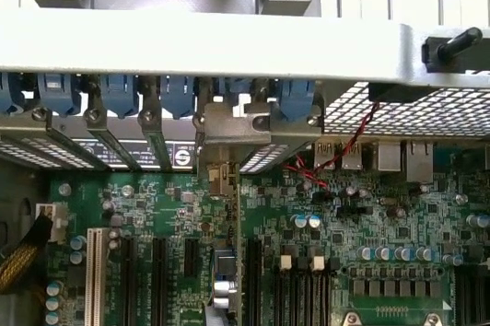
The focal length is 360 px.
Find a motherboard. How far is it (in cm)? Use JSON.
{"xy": [352, 263], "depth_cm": 24.2}
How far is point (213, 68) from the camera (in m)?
0.09
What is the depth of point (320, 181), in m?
0.24
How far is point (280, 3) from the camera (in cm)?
23.4
